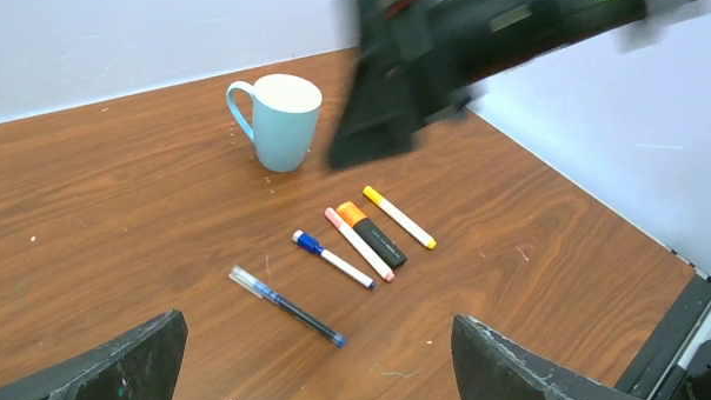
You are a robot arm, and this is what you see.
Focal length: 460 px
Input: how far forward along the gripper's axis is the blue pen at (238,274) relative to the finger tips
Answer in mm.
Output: 226
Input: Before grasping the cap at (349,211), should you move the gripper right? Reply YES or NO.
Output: YES
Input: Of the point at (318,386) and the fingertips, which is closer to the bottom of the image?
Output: the point at (318,386)
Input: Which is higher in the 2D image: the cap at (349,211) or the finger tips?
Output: the cap at (349,211)
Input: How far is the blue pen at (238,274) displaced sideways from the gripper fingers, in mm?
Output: left by 100
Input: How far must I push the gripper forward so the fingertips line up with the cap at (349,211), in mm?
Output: 336
